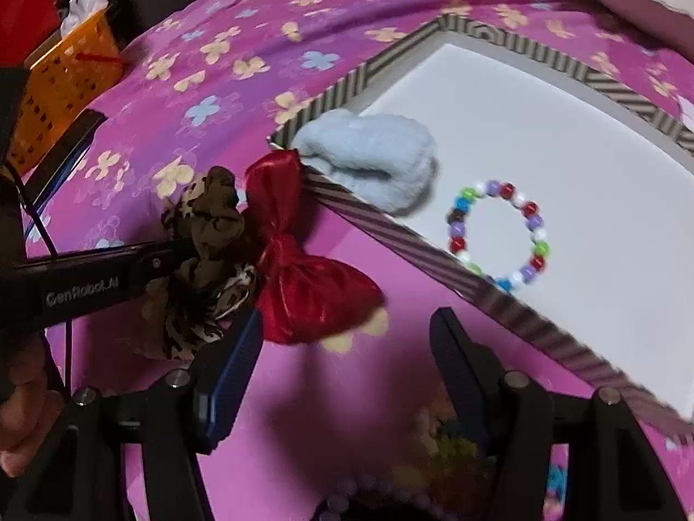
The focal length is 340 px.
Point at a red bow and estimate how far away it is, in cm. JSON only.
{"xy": [303, 289], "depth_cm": 16.6}
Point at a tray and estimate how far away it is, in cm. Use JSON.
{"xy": [403, 228], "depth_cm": 15.2}
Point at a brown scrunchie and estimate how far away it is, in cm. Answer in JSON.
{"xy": [216, 217], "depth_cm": 15.4}
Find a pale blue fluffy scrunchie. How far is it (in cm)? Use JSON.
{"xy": [370, 156], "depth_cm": 17.6}
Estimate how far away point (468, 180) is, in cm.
20.3
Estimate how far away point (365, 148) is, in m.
0.178
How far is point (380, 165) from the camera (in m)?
0.175
